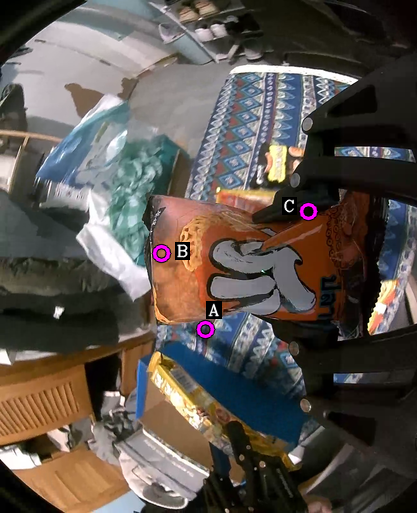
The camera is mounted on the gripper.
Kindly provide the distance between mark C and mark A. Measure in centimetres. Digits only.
31.1
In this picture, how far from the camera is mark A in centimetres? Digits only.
34.7
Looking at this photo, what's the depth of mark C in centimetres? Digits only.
7.5
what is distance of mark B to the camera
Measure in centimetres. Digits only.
11.2
